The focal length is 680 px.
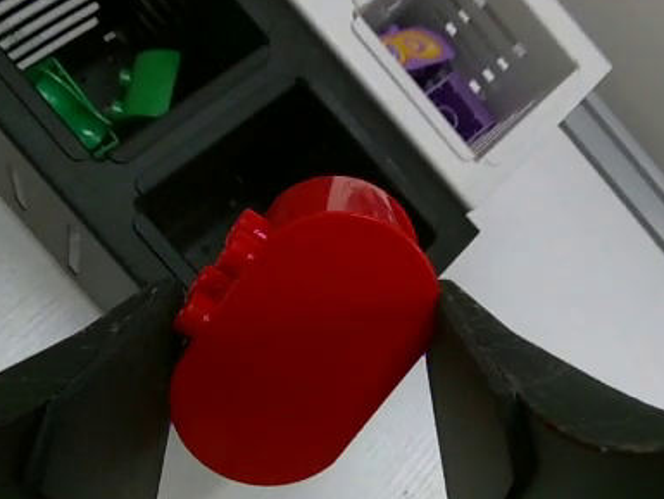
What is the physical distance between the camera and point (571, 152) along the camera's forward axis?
44.5cm

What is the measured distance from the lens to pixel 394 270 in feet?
0.420

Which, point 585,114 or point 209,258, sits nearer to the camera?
point 209,258

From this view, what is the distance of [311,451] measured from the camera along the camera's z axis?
0.141 m

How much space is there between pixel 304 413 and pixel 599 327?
0.333 metres

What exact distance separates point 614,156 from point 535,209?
10.1 cm

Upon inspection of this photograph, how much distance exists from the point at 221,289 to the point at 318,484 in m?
0.237

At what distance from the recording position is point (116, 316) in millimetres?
119

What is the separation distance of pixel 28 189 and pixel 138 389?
15.1 cm

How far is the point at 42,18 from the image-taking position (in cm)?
26.5

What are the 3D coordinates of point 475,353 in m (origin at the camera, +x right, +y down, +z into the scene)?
(0.021, 0.015, 0.099)

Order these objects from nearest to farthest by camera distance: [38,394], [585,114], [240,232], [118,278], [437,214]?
[38,394] < [240,232] < [118,278] < [437,214] < [585,114]

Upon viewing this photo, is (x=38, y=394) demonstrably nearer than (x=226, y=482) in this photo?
Yes

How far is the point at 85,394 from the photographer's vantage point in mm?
90

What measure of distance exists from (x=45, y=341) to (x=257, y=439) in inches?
8.14

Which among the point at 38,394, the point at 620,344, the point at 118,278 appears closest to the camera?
the point at 38,394

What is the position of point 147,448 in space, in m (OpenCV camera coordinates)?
(-0.033, 0.035, 0.120)

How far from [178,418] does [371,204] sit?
5.7cm

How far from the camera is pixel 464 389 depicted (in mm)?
104

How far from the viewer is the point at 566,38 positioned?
11.30 inches

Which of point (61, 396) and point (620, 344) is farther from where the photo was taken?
point (620, 344)

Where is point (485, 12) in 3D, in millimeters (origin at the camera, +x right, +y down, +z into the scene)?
(70, -107, 301)

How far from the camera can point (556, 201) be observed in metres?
0.432
